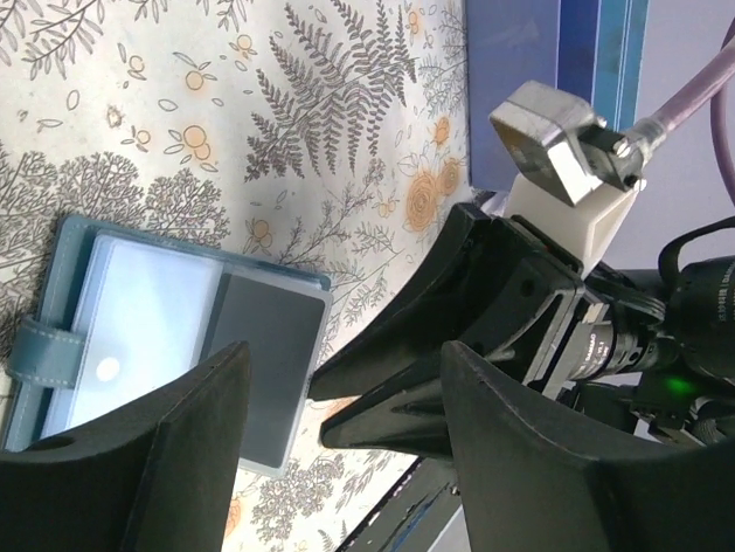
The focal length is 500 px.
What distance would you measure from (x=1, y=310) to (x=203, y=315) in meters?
0.08

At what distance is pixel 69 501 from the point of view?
0.05 meters

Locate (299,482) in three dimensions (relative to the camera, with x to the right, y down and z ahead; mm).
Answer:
(-46, 139, 335)

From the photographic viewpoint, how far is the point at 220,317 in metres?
0.25

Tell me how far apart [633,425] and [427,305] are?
345 mm

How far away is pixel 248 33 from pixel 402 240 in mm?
181

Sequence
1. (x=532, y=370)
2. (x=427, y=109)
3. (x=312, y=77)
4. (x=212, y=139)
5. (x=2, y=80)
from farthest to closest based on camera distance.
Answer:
(x=427, y=109) → (x=312, y=77) → (x=212, y=139) → (x=532, y=370) → (x=2, y=80)

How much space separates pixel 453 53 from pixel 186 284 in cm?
26.6

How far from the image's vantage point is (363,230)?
1.096 ft

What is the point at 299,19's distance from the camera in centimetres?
25.8

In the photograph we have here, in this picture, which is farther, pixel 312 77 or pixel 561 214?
pixel 312 77

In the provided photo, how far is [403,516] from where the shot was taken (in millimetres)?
466

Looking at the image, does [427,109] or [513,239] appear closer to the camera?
[513,239]

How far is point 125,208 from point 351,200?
14.4 centimetres

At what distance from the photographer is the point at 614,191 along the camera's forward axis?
20.0 centimetres

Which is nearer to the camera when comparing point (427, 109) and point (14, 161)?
point (14, 161)

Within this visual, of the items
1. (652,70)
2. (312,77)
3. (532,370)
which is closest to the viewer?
(532,370)

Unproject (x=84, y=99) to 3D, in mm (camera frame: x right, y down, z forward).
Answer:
(-108, -67, 187)

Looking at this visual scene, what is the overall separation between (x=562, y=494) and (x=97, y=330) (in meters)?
0.19

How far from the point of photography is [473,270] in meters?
0.24

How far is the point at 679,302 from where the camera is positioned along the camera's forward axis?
0.771 feet

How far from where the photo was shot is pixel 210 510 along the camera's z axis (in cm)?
10.5

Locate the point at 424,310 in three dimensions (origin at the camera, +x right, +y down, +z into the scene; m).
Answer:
(0.028, 0.017, 0.245)
